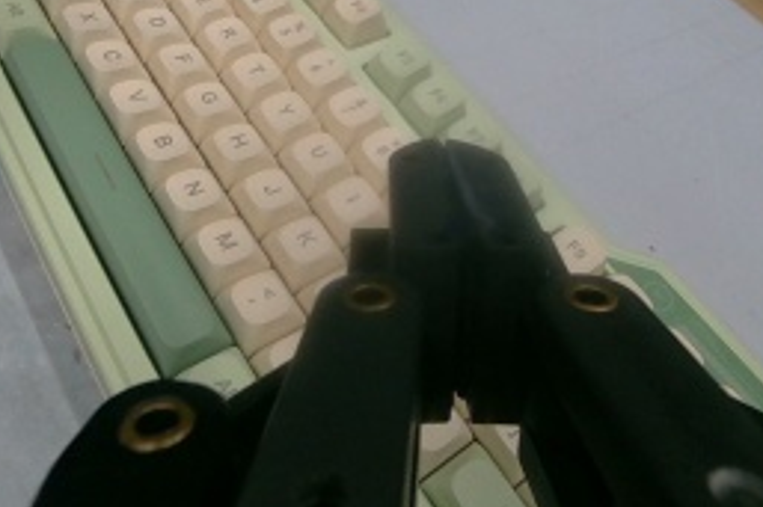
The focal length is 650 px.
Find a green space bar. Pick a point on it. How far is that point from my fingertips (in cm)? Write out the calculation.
Where the fingertips would meet: at (441, 215), depth ~ 11.2 cm
Green space bar: at (185, 333), depth ~ 15.4 cm
Ahead = object depth - fingertip depth = 15.4 - 11.2 = 4.2 cm
Right of the fingertips ~ -5.8 cm
Down from the fingertips ~ 3.1 cm
Total distance = sqrt(ahead**2 + right**2 + down**2) = sqrt(4.2**2 + (-5.8)**2 + 3.1**2) = 7.8 cm
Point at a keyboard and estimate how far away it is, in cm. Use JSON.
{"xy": [200, 81], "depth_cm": 20.4}
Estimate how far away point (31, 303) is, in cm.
17.7
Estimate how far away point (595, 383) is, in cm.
6.1
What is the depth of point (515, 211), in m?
0.091
